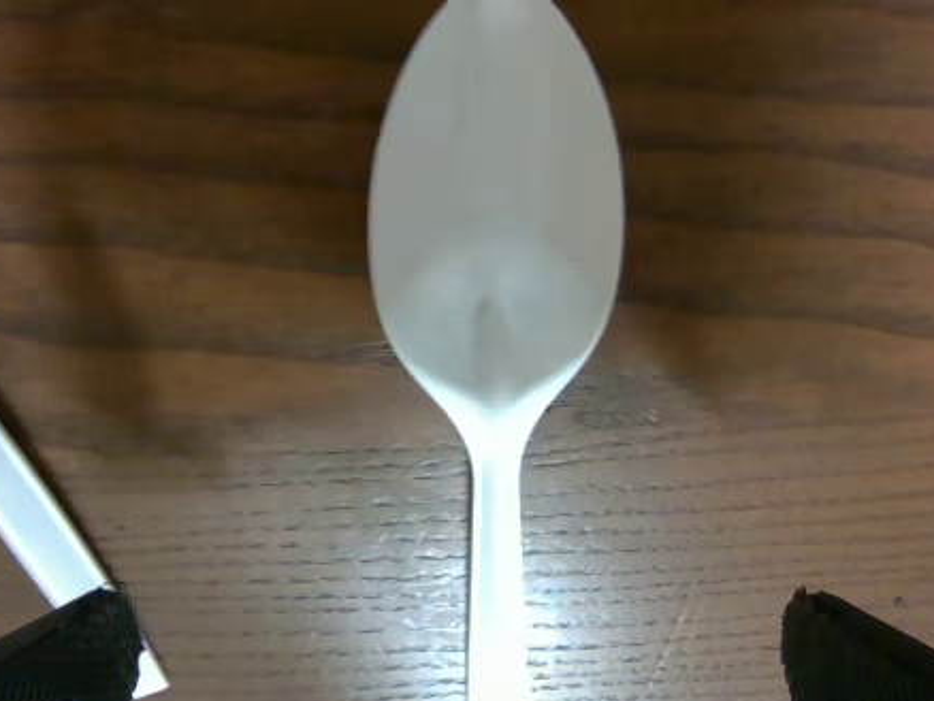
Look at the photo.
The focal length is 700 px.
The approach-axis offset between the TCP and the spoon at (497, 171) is 31mm.
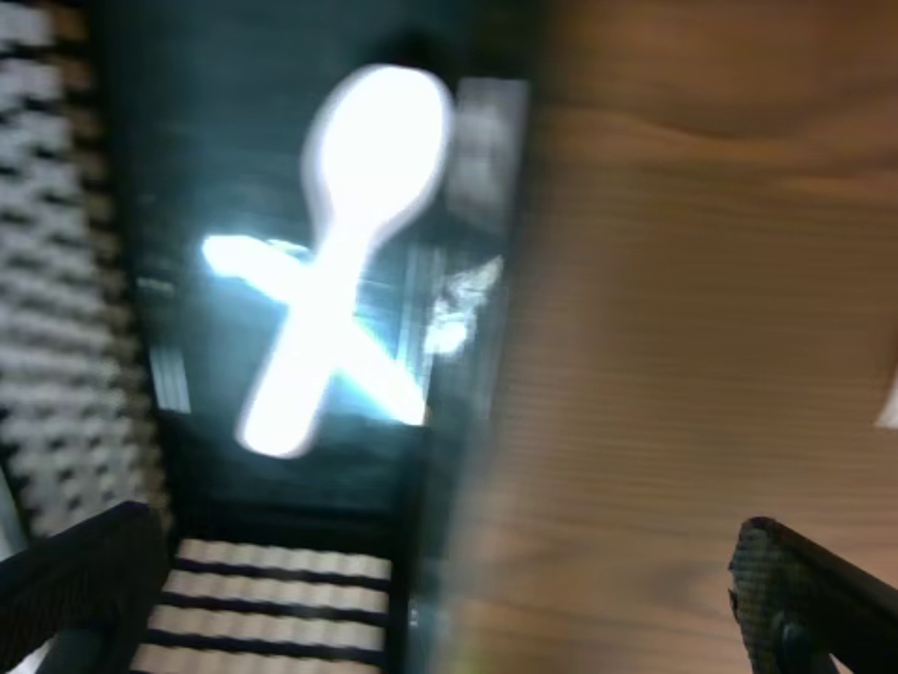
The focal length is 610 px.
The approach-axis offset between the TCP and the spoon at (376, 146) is 116mm.
